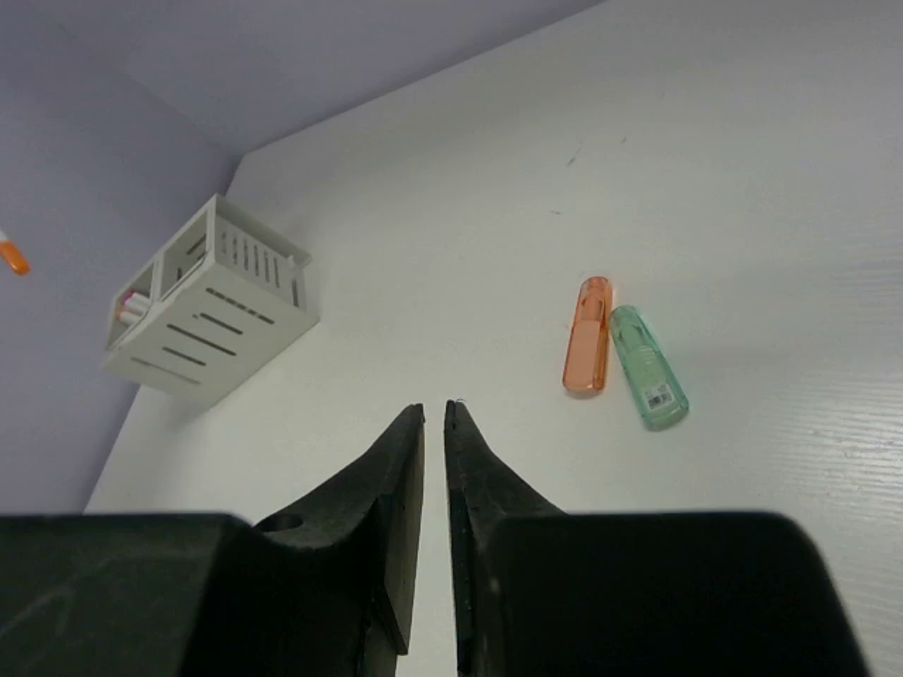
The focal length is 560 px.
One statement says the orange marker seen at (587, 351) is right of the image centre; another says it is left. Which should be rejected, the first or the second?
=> the second
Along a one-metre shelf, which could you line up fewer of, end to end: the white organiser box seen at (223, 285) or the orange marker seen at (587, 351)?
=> the white organiser box
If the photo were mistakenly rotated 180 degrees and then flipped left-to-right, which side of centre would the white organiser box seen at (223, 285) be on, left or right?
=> left
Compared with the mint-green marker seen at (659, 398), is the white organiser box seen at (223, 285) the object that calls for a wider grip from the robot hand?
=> yes
